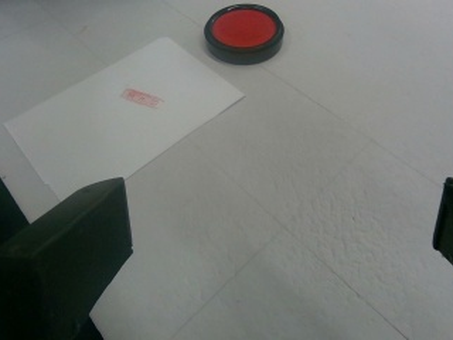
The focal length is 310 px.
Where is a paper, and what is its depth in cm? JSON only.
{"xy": [102, 128], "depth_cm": 22.4}
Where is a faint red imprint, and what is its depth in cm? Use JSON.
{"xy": [135, 95], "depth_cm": 24.0}
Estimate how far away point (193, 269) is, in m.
0.172
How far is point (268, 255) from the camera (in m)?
0.175
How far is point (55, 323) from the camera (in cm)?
6.0
